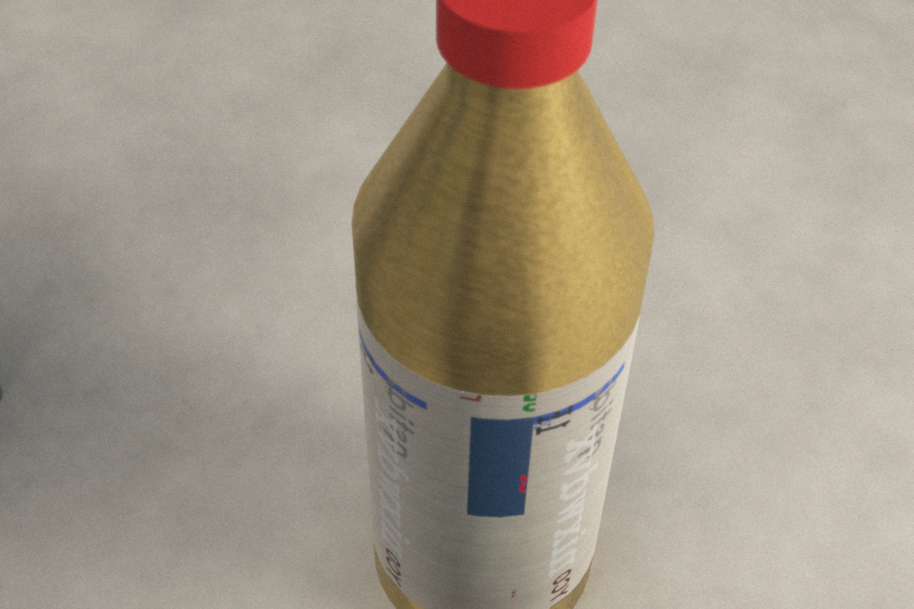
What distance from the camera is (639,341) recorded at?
1.468ft

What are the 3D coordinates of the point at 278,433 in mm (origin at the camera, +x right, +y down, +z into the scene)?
(-58, 42, 420)

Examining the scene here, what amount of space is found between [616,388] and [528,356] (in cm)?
4.0

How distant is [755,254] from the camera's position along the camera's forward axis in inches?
18.72

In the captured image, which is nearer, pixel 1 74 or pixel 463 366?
pixel 463 366

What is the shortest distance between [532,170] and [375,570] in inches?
7.08

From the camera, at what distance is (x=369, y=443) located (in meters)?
0.33

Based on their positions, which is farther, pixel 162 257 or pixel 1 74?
pixel 1 74

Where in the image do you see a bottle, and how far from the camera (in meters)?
(497, 314), 0.261 meters

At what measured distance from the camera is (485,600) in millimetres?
350

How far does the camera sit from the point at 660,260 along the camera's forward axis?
1.551 ft

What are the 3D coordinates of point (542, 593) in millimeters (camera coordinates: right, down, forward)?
(24, 80, 355)

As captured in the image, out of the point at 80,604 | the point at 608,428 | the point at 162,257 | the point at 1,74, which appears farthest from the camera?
the point at 1,74

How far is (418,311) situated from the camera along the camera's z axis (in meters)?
0.27

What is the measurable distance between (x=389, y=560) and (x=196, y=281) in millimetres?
149

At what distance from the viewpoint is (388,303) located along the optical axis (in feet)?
0.89

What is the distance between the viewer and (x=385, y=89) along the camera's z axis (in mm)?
533

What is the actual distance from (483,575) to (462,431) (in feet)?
0.22
